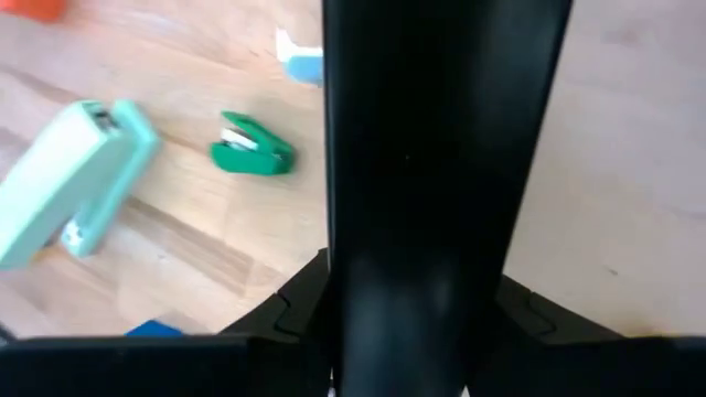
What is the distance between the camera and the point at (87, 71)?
22.4 cm.
